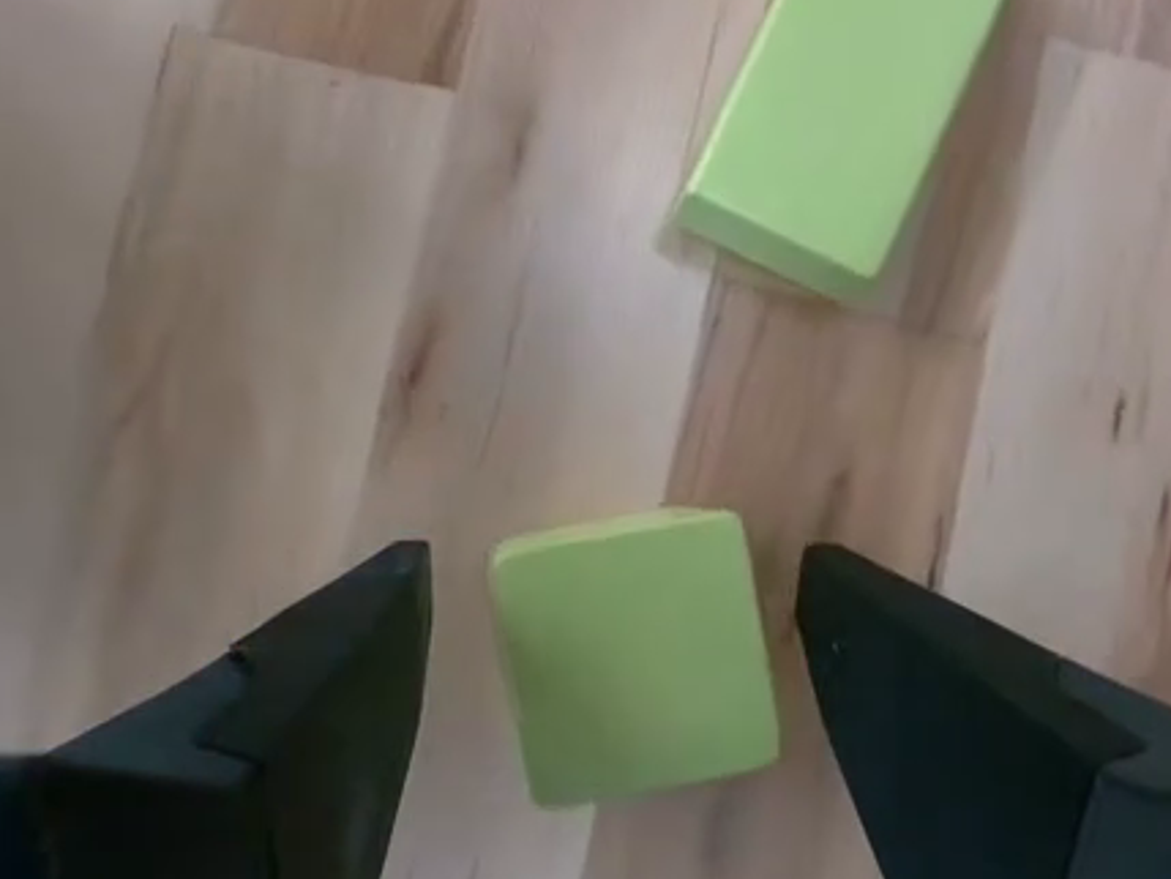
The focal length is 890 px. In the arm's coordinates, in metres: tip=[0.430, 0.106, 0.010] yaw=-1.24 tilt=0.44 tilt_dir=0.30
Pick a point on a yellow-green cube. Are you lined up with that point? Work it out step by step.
Yellow-green cube: at (634, 651)
Spot straight below the gripper: (633, 588)
Gap right in the picture ≈ 0.000 m
Gap up in the picture ≈ -0.006 m
Picture right, in the arm's axes = (cos(yaw), sin(yaw)) = (cos(-1.24), sin(-1.24)) = (0.325, -0.946)
Picture up, in the arm's axes = (-sin(yaw), cos(yaw)) = (0.946, 0.325)
Move = gap right × picture right + gap up × picture up = 0.000 × (0.325, -0.946) + (-0.006) × (0.946, 0.325) = (-0.006, -0.002) m
New position = tip + move = (0.430, 0.106) + (-0.006, -0.002) = (0.424, 0.104) m
Length of the move = √((-0.006)² + (-0.002)²) = 0.006 m
Lined up (within 0.02 m)? 0.006 < 0.02, so yes
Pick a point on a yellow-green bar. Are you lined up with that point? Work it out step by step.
Yellow-green bar: at (850, 99)
Spot straight below the gripper: (633, 588)
Gap right in the picture ≈ 0.033 m
Gap up in the picture ≈ 0.067 m
Picture right, in the arm's axes = (cos(yaw), sin(yaw)) = (cos(-1.24), sin(-1.24)) = (0.325, -0.946)
Picture up, in the arm's axes = (-sin(yaw), cos(yaw)) = (0.946, 0.325)
Move = gap right × picture right + gap up × picture up = 0.033 × (0.325, -0.946) + 0.067 × (0.946, 0.325) = (0.074, -0.009) m
New position = tip + move = (0.430, 0.106) + (0.074, -0.009) = (0.504, 0.097) m
Length of the move = √(0.074² + (-0.009)²) = 0.075 m
Lined up (within 0.02 m)? 0.075 ≥ 0.02, so no
